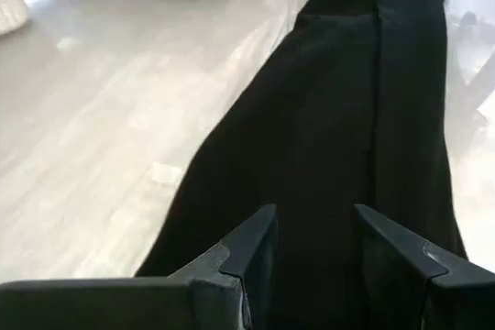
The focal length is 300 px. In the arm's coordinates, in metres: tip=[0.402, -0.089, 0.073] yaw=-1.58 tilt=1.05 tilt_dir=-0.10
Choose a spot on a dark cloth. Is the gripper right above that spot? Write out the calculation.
Dark cloth: pixel (339, 120)
Where the gripper would land: (288, 276)
Gap right in the image: about 0.033 m
Gap up in the image: about 0.105 m
Image right, in the arm's axes = (cos(yaw), sin(yaw)) = (cos(-1.58), sin(-1.58)) = (-0.009, -1.000)
Image up, in the arm's axes = (-sin(yaw), cos(yaw)) = (1.000, -0.009)
Move = gap right * image right + gap up * image up = 0.033 * (-0.009, -1.000) + 0.105 * (1.000, -0.009) = (0.105, -0.034) m
Goal = tip + move = (0.402, -0.089) + (0.105, -0.034) = (0.507, -0.123) m
Distance to move = sqrt(0.105^2 + (-0.034)^2) = 0.110 m
Lined up (within 0.02 m)? 0.110 >= 0.02, so no
